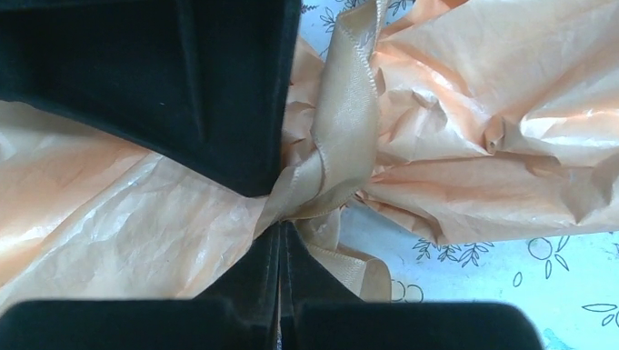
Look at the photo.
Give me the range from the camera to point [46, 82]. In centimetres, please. 8 centimetres
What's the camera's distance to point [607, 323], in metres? 0.15 metres
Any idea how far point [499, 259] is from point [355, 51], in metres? 0.11 metres
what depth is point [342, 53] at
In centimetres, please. 10 centimetres
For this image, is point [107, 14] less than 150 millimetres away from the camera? yes
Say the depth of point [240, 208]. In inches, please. 6 inches
